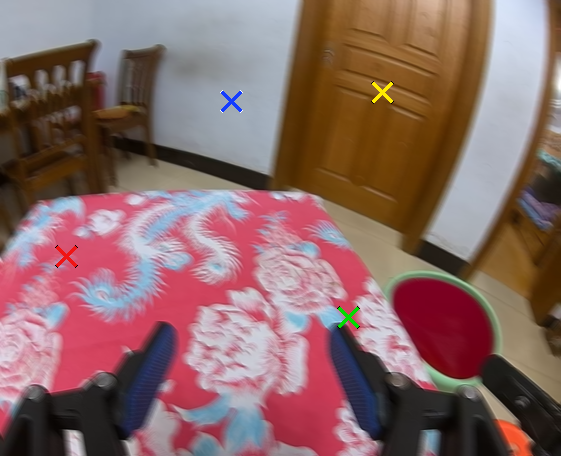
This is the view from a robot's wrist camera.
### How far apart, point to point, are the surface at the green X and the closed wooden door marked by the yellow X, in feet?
4.8 feet.

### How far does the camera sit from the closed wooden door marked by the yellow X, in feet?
4.3 feet.

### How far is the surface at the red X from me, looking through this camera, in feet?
0.9 feet.

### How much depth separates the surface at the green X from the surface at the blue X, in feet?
3.9 feet.

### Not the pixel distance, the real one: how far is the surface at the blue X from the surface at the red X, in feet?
4.8 feet.

